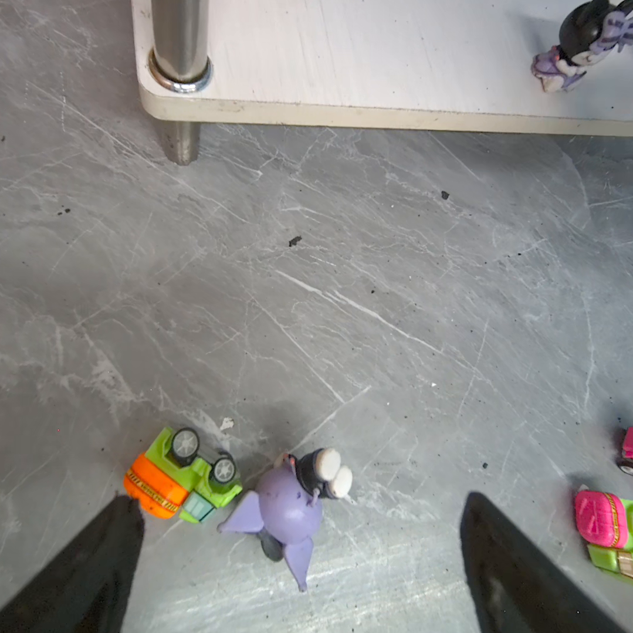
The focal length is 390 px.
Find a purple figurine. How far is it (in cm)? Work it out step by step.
Position in the image: (287, 511)
Opposite edges: (265, 553), (339, 453)
Size in the image = √((339 - 265)² + (553 - 453)²) = 124 px
Physical size ≈ 6.1 cm
Distance from the camera = focal length × physical size / size in the image = 390 × 6.1 / 124 = 19.2 cm
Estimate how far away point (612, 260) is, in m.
0.343
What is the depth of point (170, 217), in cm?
24.3
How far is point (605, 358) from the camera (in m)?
0.310
